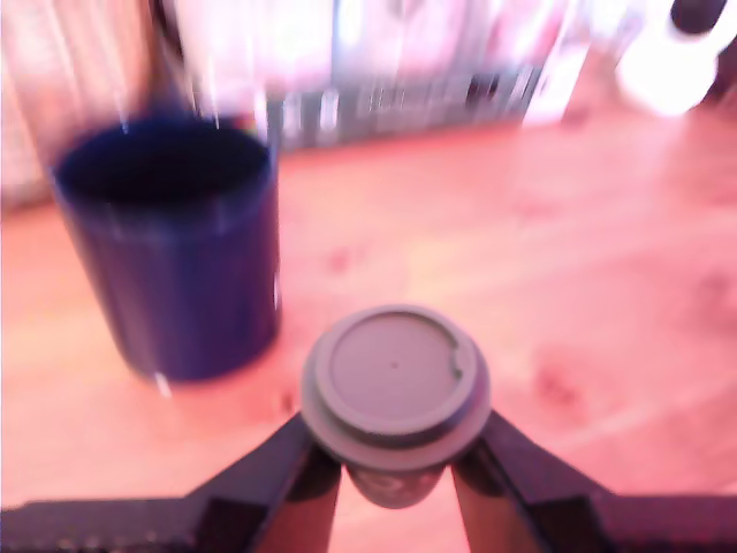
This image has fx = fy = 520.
Width-wise, the cup comes in at 7 cm.
Comparing the capsule with the cup, the nearer to the camera is the capsule.
Measured along its longest side, the cup is about 12 cm.
